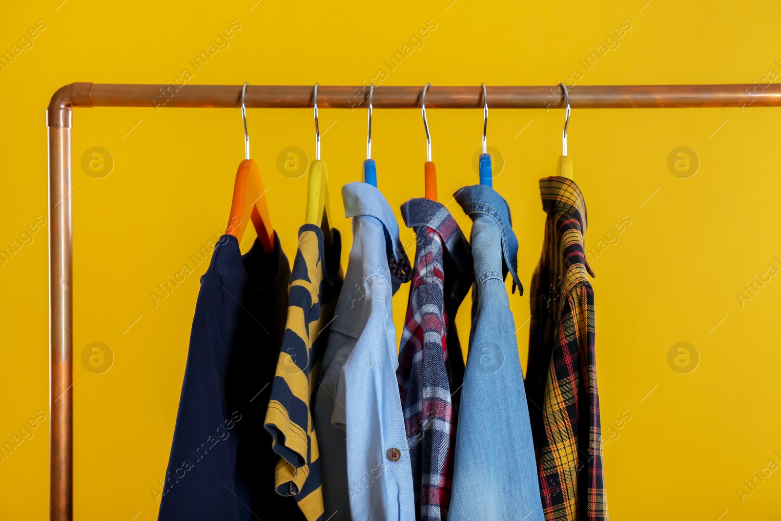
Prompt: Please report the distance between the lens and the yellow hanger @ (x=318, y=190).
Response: Looks like 780 mm.

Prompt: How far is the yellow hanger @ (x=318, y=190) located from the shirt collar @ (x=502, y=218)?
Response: About 180 mm apart.

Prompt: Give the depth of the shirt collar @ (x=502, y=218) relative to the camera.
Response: It's about 765 mm away.

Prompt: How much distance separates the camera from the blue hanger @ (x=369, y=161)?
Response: Around 807 mm.

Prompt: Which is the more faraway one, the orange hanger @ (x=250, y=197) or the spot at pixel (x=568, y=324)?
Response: The farther one is the orange hanger @ (x=250, y=197).

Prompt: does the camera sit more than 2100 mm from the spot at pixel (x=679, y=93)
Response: nope

